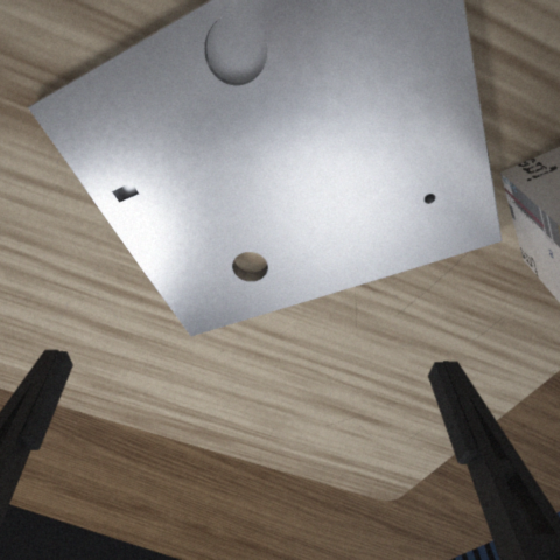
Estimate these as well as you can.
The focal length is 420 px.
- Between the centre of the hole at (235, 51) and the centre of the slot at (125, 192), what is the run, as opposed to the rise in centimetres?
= 7.3
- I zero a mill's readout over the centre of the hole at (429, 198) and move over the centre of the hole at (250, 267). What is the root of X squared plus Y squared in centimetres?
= 8.2
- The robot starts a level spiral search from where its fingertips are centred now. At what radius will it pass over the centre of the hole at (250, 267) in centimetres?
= 3.0
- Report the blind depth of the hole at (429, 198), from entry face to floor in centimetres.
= 0.6
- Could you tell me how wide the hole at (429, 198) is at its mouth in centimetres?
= 0.5
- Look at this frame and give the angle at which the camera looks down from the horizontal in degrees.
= 55
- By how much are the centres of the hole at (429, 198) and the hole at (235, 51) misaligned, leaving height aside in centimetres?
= 9.5
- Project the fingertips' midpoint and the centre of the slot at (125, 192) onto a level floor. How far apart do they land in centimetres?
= 6.1
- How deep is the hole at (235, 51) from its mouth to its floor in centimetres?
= 0.5
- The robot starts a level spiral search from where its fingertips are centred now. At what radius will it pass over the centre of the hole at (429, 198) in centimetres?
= 6.8
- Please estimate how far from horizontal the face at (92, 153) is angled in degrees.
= 0
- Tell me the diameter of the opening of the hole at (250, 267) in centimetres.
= 1.7
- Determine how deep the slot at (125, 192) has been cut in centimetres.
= 0.6
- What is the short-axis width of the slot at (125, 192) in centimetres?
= 0.6
